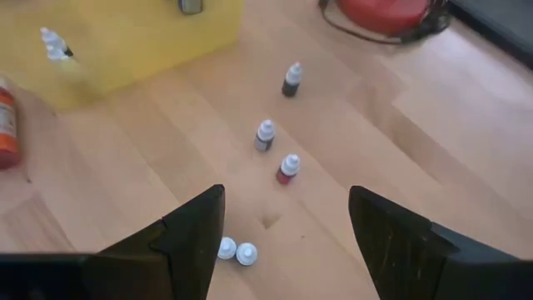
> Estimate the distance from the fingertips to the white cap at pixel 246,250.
about 13.0 centimeters
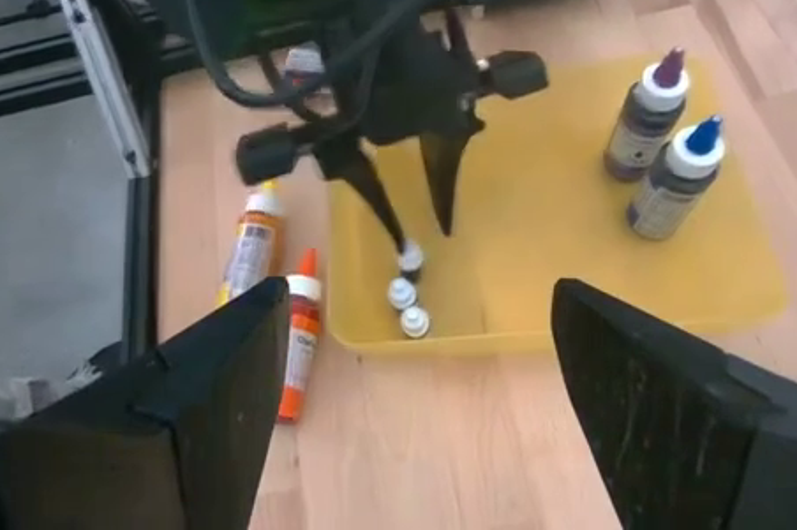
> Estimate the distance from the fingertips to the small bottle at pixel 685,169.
about 27.4 centimeters
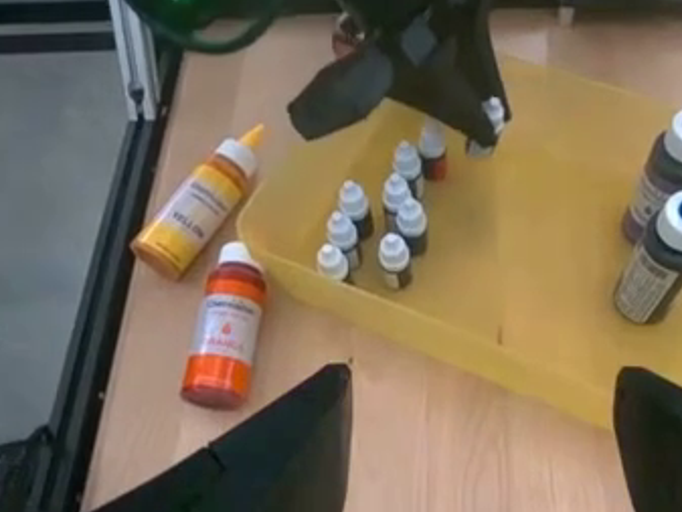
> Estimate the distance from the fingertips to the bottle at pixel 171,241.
about 33.5 centimeters
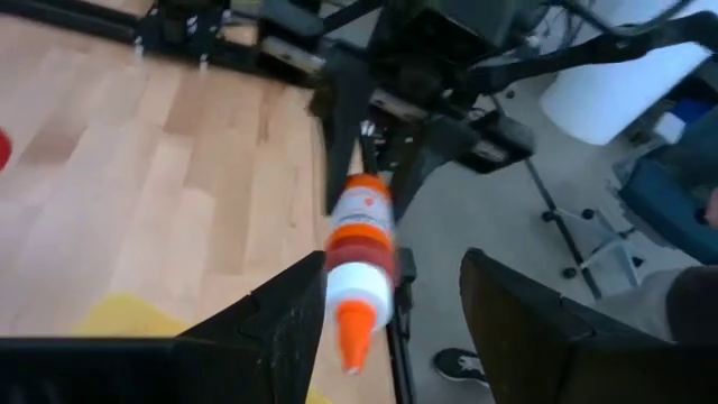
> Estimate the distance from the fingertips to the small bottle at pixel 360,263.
about 4.1 centimeters
